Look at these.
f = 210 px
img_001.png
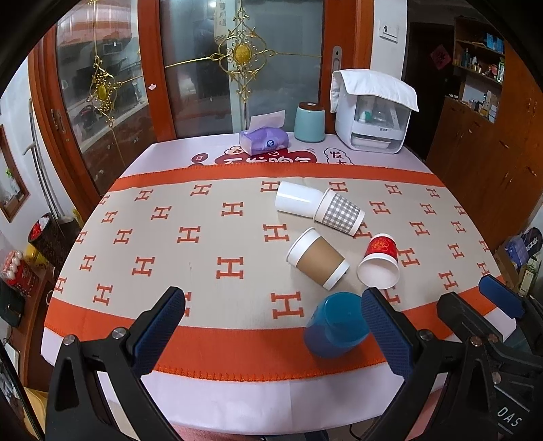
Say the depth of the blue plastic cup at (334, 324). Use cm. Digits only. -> 18.5
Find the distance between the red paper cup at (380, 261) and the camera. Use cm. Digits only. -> 28.5
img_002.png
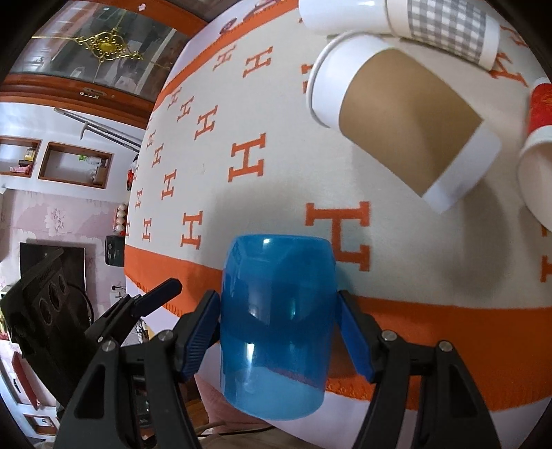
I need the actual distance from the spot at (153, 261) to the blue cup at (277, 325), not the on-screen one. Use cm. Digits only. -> 29.5
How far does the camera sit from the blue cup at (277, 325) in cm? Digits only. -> 9.2
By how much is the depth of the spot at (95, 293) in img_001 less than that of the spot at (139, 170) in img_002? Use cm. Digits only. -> 14.2
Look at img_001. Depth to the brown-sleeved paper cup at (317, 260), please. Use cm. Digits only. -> 29.0
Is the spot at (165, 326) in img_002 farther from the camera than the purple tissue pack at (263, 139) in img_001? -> No.
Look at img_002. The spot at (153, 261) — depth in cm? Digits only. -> 30.4
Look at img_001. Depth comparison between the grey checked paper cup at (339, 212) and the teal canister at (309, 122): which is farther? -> teal canister
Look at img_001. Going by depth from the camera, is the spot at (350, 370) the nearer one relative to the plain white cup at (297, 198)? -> Yes.
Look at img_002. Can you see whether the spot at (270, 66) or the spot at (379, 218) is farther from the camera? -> spot at (270, 66)
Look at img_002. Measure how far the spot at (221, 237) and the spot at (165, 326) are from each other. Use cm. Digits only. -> 19.9
